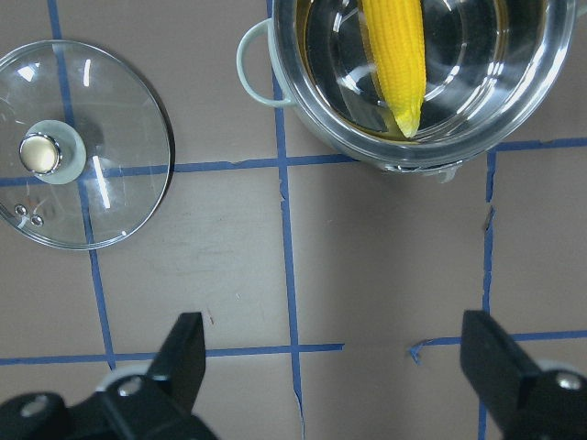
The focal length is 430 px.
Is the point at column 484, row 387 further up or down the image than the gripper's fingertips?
down

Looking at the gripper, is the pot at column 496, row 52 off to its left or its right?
right

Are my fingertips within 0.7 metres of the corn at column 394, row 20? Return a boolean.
true

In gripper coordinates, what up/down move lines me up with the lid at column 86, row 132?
up: 0.066 metres

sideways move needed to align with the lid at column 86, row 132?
left: 0.267 metres

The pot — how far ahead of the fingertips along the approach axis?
0.288 metres

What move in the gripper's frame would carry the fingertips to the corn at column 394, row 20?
right: 0.065 metres, then up: 0.164 metres, then forward: 0.258 metres

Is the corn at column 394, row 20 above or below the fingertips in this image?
above

